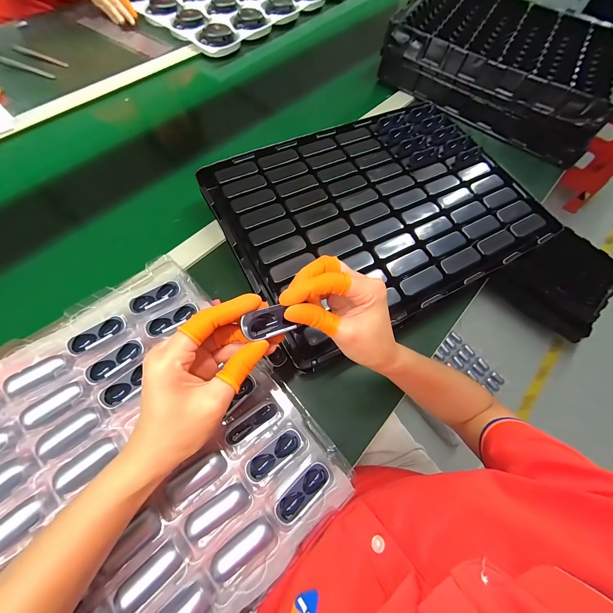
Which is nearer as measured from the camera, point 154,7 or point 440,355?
point 154,7

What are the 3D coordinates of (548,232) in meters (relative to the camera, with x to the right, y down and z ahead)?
(0.381, -0.116, 0.432)

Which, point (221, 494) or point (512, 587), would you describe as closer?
point (512, 587)

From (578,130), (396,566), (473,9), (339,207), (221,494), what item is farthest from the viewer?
(473,9)

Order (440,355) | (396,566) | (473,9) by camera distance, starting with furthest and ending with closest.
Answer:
(440,355), (473,9), (396,566)

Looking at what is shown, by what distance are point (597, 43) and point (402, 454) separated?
93.2 cm

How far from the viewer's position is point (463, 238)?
0.401 m

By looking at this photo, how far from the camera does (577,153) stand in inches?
21.14

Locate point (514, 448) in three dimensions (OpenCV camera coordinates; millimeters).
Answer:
(205, 140, 271)

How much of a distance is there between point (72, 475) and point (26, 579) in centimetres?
10.9

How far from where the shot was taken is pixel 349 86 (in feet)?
2.230

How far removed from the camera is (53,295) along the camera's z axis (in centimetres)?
48.5

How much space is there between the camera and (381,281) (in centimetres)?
22.8

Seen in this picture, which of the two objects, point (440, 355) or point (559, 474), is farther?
point (440, 355)

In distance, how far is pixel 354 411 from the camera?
38.2 centimetres

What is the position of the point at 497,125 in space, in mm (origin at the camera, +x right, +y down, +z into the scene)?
(400, -380, 575)

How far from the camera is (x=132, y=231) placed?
21.11 inches

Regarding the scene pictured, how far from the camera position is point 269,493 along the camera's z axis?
27.3 centimetres

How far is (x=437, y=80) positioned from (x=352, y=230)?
471mm

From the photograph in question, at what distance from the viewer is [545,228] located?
0.435 metres

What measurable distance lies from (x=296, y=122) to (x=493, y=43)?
0.469 meters

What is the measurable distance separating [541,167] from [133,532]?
86.6cm

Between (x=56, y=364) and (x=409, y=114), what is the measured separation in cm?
63.5
